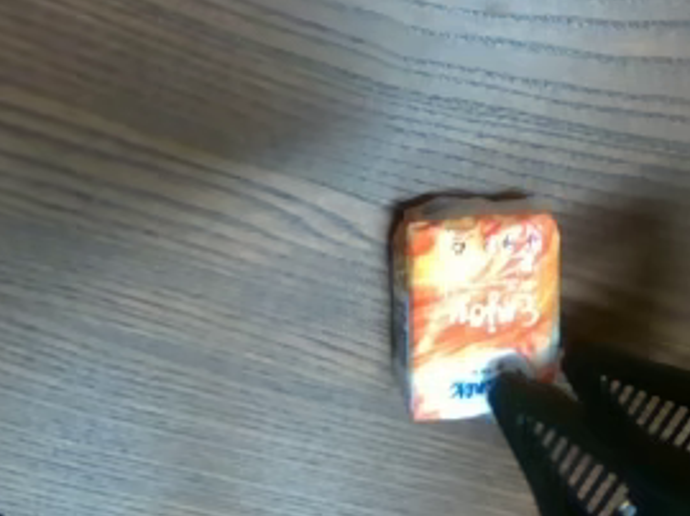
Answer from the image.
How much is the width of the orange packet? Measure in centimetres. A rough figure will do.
6 cm
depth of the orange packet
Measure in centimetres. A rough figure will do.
28 cm
